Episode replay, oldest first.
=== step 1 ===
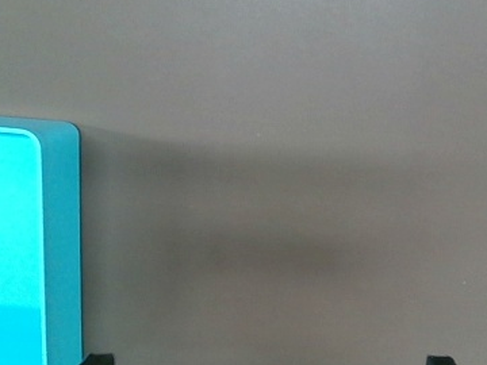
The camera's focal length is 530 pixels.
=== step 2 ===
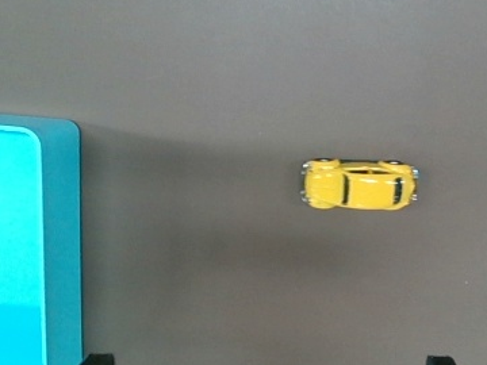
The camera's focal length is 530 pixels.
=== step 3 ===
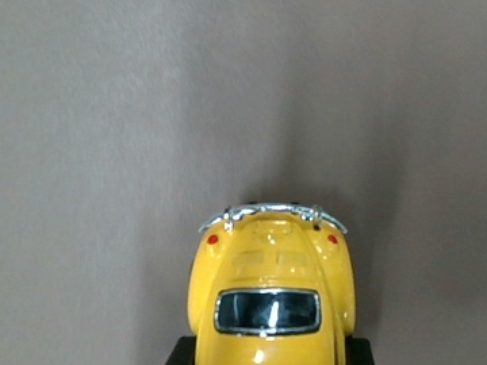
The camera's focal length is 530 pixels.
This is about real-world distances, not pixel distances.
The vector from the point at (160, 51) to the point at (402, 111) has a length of 8.4 cm.
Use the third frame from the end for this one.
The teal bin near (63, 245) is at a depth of 49.3 cm.
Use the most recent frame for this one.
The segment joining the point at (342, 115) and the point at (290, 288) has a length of 6.9 cm.
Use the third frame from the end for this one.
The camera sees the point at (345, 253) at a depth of 53.5 cm.
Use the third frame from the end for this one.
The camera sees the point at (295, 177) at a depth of 52.0 cm.
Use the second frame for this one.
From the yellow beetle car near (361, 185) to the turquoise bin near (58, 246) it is 27.1 cm.
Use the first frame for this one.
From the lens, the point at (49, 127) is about 48.4 cm away.
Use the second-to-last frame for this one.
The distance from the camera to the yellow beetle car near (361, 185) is 44.6 cm.
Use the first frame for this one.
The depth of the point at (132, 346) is 58.2 cm.
